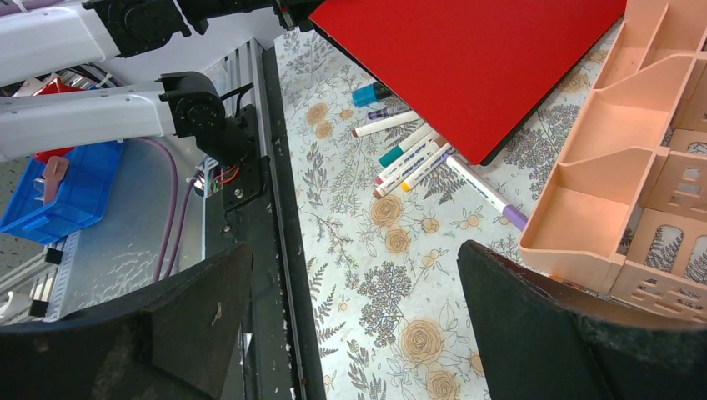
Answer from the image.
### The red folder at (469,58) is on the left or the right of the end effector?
right

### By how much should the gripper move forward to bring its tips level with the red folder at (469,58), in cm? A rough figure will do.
It's 26 cm.

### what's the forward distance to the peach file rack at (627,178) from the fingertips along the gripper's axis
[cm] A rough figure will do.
It's 11 cm.

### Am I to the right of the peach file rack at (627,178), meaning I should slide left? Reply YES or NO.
NO

